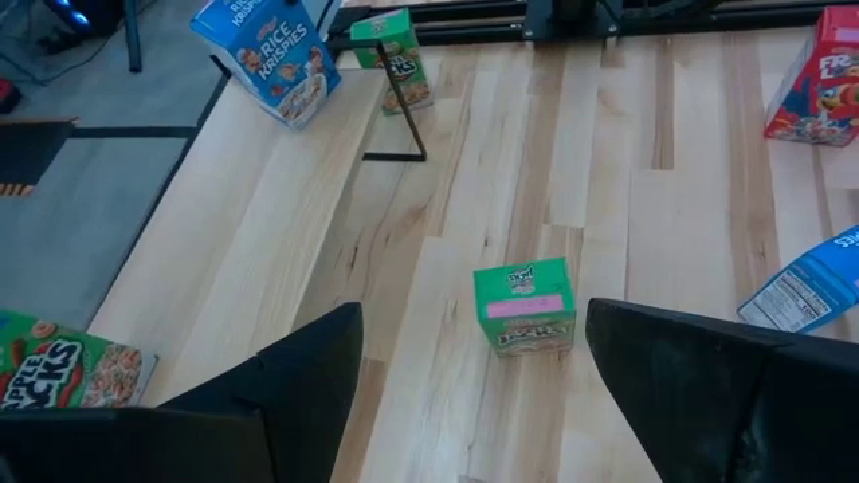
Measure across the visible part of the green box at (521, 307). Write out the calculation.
Actual size ≈ 6.9 cm
Endpoints: (478, 313), (573, 302)
Size in pixels = √((573 − 478)² + (313 − 302)²) = 96 px
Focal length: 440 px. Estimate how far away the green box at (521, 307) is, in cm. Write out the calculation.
Depth = focal length × actual size ÷ size in pixels = 440 × 6.9 ÷ 96 = 31.6 cm
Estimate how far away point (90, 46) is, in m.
2.65
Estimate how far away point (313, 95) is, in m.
0.41
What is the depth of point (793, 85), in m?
0.41
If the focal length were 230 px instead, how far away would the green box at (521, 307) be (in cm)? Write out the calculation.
Depth = focal length × actual size ÷ size in pixels = 230 × 6.9 ÷ 96 = 16.5 cm
